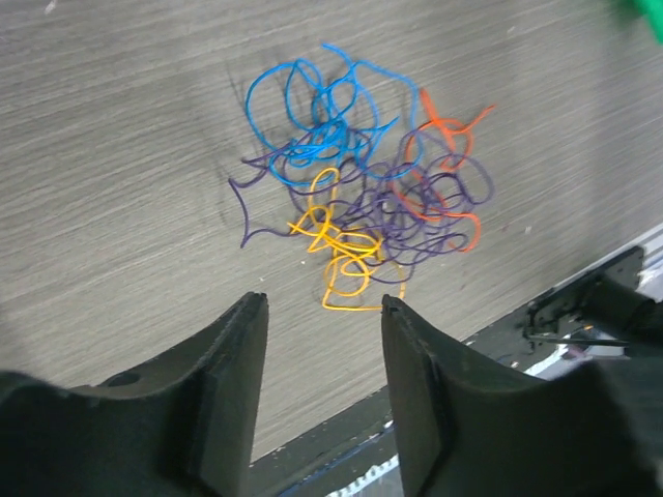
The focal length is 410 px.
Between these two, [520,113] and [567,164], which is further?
[567,164]

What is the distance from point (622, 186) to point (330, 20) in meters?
0.405

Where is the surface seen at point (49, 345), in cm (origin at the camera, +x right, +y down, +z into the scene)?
(-18.1, 6.1, 25.7)

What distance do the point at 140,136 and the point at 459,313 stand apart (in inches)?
13.14

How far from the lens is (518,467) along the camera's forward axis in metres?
0.050

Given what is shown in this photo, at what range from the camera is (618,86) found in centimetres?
40.3

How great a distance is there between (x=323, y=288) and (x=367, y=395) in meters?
0.140

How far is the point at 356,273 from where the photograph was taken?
34.2cm

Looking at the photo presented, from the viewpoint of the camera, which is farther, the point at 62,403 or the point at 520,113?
the point at 520,113

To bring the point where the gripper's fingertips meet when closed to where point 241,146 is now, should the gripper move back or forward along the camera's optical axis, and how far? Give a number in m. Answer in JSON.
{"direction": "forward", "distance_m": 0.116}

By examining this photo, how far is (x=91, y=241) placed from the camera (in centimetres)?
24.6

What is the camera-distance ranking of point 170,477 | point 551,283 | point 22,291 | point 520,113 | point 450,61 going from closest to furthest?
1. point 170,477
2. point 22,291
3. point 450,61
4. point 520,113
5. point 551,283

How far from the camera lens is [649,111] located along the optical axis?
43.9cm

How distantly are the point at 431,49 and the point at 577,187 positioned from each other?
247 millimetres

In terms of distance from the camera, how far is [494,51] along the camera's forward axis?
0.324 meters

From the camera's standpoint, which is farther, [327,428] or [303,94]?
[327,428]

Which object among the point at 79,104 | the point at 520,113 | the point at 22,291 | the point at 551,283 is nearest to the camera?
the point at 79,104

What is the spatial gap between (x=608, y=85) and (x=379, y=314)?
0.319 metres

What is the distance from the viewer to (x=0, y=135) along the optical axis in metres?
0.209

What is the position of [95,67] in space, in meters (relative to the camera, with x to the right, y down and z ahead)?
(-0.127, -0.098, 0.216)

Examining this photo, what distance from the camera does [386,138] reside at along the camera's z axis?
1.016 feet

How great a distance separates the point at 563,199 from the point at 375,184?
0.779ft

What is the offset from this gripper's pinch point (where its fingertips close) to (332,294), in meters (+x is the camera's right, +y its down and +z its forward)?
(0.003, 0.019, 0.192)

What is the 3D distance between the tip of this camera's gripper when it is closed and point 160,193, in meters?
0.157

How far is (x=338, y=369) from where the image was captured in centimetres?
37.5

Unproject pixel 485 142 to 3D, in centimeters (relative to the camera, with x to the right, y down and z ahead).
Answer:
(13.3, -9.5, 35.4)

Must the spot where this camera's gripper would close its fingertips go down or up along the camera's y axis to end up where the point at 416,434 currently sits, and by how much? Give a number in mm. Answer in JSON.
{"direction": "down", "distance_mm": 23}
